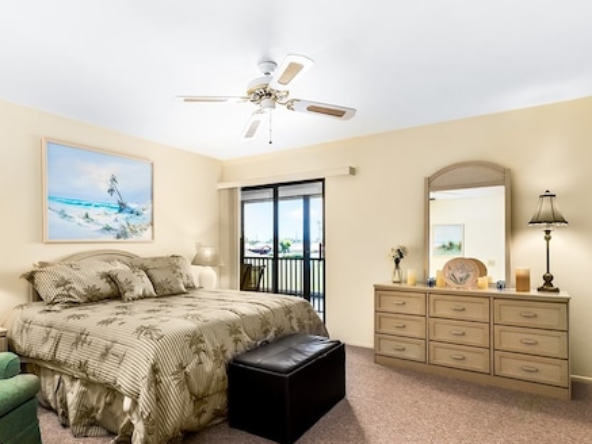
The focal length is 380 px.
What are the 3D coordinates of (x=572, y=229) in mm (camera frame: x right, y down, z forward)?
(2402, 84, 3651)

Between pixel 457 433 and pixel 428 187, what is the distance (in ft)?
8.00

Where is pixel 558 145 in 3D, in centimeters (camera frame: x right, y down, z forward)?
(231, -66, 373)

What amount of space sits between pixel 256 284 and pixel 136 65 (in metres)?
3.43

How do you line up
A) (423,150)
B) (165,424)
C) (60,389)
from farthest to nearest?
(423,150)
(60,389)
(165,424)

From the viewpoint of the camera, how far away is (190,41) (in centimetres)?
235

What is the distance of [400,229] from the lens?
14.3 ft

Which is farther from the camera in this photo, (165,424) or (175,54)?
(175,54)

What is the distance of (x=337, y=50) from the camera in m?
2.60

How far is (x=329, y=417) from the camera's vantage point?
8.63 ft

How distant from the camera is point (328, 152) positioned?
4.79 metres

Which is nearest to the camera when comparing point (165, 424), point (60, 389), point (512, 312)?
point (165, 424)

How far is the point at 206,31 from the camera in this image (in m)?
2.26

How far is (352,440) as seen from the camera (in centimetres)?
233

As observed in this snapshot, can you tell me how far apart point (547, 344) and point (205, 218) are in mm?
4017

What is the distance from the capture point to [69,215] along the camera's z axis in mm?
3553

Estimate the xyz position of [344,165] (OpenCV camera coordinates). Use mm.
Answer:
(549, -656, 4655)

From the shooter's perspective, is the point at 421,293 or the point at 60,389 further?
the point at 421,293

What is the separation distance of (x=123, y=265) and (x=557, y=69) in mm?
3954

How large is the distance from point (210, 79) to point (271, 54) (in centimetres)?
57

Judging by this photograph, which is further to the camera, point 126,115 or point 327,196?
point 327,196

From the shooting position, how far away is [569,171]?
369cm

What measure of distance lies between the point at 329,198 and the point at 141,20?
10.1 feet
